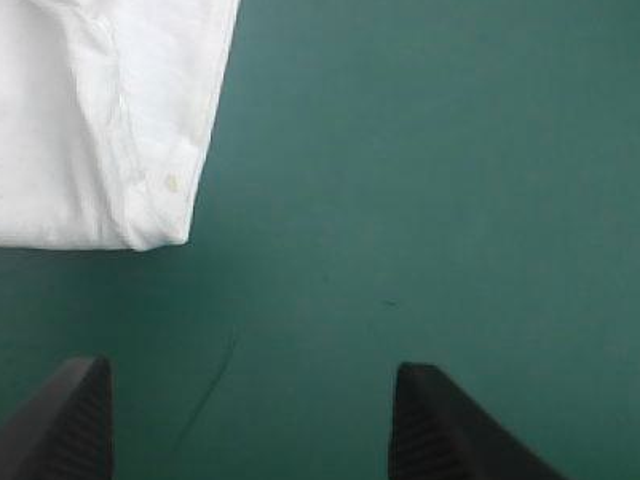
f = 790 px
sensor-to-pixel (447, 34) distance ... 279 mm.
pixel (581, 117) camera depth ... 293 mm.
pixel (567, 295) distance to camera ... 297 mm.
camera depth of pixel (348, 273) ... 277 mm.
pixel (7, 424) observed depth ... 94 mm.
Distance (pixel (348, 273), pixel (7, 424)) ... 189 mm.
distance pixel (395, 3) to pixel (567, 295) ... 121 mm.
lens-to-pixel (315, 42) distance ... 268 mm.
